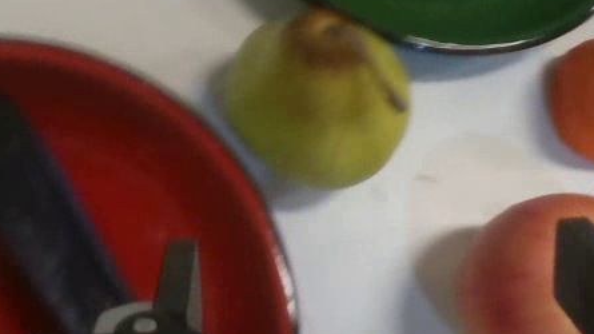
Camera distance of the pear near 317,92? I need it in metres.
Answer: Roughly 0.301 metres
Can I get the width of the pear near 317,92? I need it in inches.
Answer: Roughly 3.0 inches
